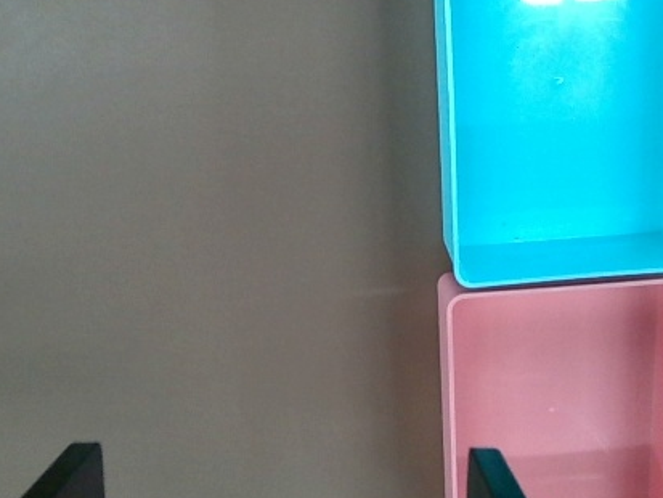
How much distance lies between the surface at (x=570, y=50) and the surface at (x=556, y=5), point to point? Roughly 1.7in.
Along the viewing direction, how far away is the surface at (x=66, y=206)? Roughly 23.4in.
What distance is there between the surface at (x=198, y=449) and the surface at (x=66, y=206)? Roughly 11.1in.
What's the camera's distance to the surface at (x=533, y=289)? Roughly 20.3in.
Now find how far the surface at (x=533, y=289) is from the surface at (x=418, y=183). Roughly 5.8in.
